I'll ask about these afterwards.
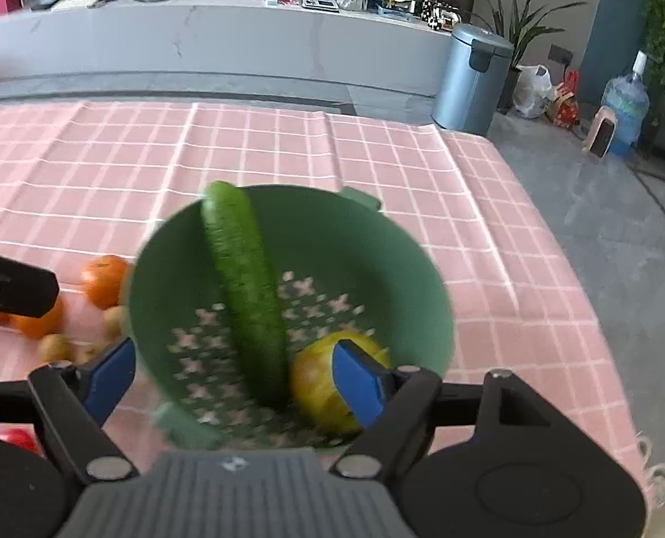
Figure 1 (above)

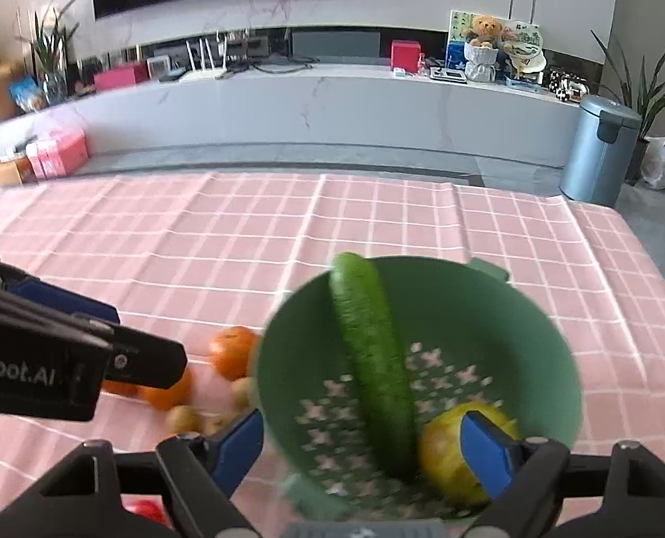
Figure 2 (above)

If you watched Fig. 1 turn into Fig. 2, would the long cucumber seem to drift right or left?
right
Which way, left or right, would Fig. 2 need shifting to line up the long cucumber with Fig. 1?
left
